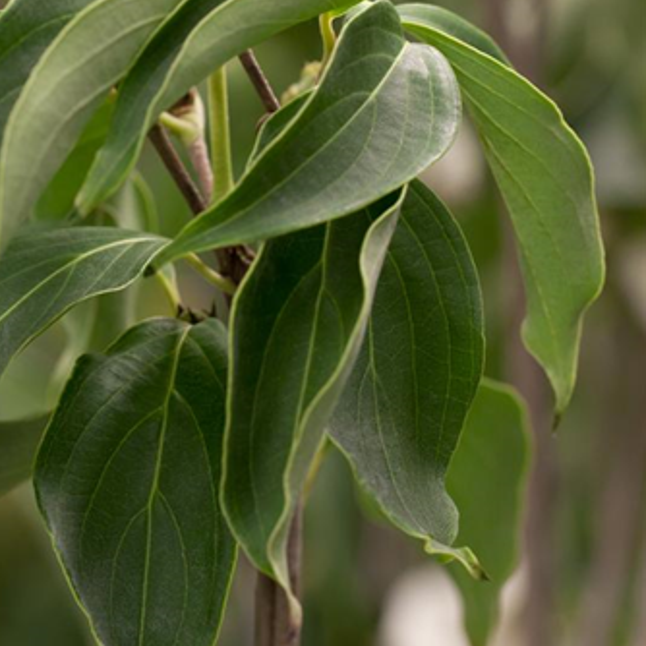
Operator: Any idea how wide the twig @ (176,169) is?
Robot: Approximately 0.2 centimetres.
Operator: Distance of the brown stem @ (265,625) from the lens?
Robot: Its depth is about 29.4 centimetres.
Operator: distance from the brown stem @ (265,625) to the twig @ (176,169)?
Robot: Straight line: 5.5 centimetres.
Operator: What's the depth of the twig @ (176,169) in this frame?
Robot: Its depth is about 28.9 centimetres.
